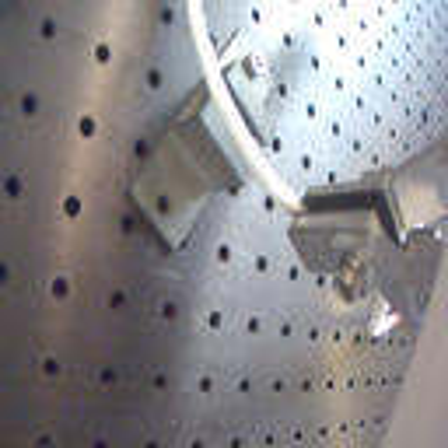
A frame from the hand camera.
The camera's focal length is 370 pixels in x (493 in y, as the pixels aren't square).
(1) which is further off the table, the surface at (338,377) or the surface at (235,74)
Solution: the surface at (235,74)
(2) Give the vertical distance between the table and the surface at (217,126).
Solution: around 2.7 cm
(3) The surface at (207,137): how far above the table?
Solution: around 2.4 cm
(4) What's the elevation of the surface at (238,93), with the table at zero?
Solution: around 2.8 cm
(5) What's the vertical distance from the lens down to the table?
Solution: around 14.1 cm
